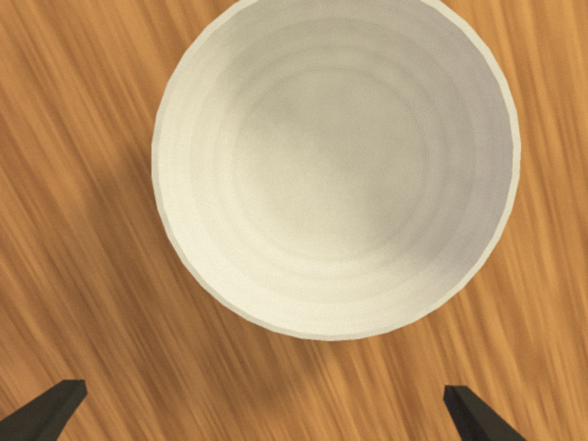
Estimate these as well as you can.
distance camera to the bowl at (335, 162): 19.0 cm
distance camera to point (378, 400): 22.8 cm
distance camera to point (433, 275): 18.2 cm
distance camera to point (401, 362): 22.1 cm
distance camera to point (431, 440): 23.4 cm
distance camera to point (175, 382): 23.0 cm
